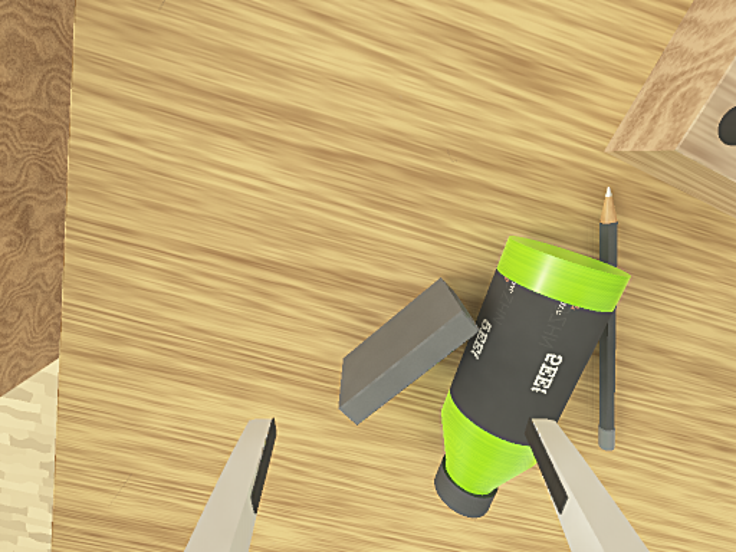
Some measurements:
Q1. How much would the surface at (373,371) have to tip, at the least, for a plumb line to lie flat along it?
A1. approx. 1 deg

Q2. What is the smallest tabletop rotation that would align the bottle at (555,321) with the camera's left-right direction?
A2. approx. 75 deg

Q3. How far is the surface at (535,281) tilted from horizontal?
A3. approx. 46 deg

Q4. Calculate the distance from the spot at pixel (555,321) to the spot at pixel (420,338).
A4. approx. 52 mm

